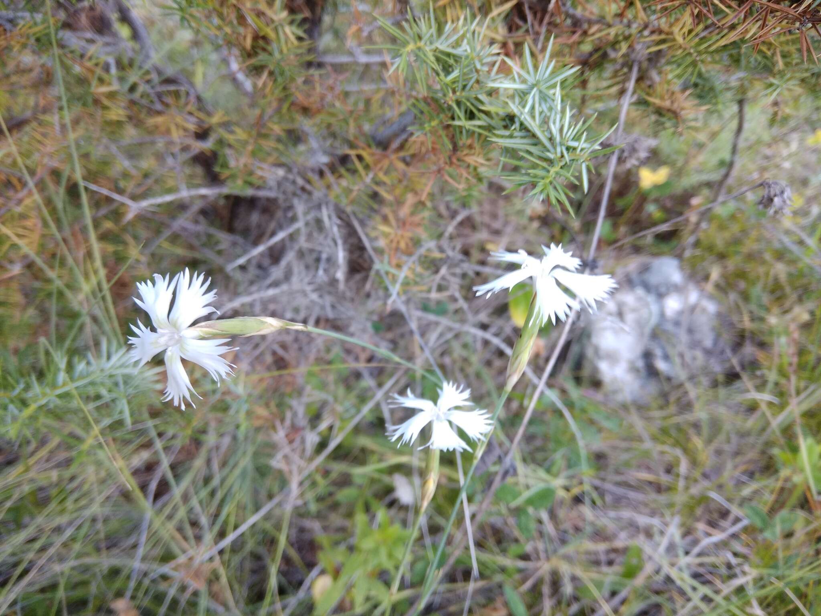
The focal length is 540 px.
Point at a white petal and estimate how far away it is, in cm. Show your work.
Position in the image: (586, 286)
Edge pixels: (553, 274), (608, 293)
Span in the image = sqrt((608 - 553)^2 + (293 - 274)^2) = 58 px
Physical span: about 1.3 cm
Depth = focal length * physical span / span in the image = 540 * 1.3 / 58 = 12.1 cm
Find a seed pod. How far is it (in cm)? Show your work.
Position in the image: (242, 327)
Edge pixels: (189, 330), (304, 325)
Span in the image = sqrt((304 - 189)^2 + (330 - 325)^2) = 115 px
Physical span: about 2.5 cm
Depth = focal length * physical span / span in the image = 540 * 2.5 / 115 = 11.7 cm
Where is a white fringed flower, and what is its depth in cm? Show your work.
Position in the image: (177, 332)
Edge pixels: (166, 274), (192, 406)
Span in the image = sqrt((192 - 166)^2 + (406 - 274)^2) = 135 px
Physical span: about 3.0 cm
Depth = focal length * physical span / span in the image = 540 * 3.0 / 135 = 12.0 cm
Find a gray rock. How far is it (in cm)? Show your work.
Position in the image: (655, 333)
Edge pixels: (599, 380), (706, 293)
Span in the image = sqrt((706 - 599)^2 + (380 - 293)^2) = 138 px
Physical span: about 6.4 cm
Depth = focal length * physical span / span in the image = 540 * 6.4 / 138 = 25.0 cm
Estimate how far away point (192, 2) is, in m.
0.145
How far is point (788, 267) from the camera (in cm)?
24.8
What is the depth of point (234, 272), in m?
0.226
